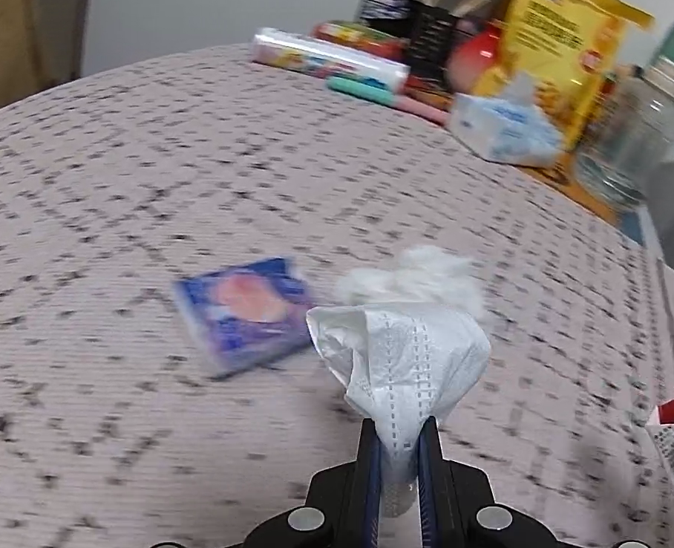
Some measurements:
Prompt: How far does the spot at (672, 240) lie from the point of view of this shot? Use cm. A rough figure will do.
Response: Roughly 76 centimeters.

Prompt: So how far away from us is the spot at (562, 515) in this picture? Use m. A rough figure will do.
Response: Roughly 0.19 meters.

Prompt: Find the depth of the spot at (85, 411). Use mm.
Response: Roughly 172 millimeters.

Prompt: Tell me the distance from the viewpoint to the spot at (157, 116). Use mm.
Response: Roughly 386 millimeters.

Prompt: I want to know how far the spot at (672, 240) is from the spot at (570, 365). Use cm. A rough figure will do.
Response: Roughly 73 centimeters.

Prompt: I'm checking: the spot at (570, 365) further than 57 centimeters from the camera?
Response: No.

